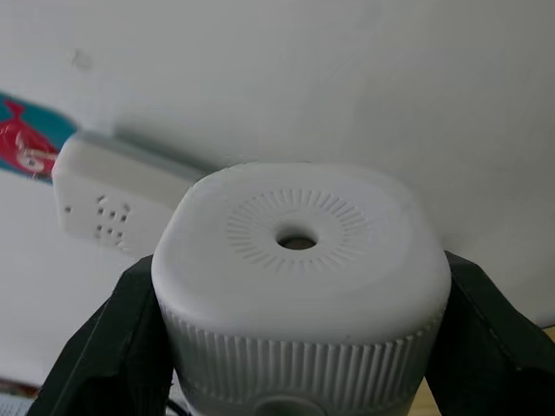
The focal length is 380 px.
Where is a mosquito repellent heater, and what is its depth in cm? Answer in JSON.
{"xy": [302, 280], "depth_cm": 6.6}
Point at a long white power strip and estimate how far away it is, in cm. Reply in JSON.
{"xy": [119, 191], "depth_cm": 20.4}
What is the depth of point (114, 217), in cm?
22.0
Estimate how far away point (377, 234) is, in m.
0.075
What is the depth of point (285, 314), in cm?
6.1
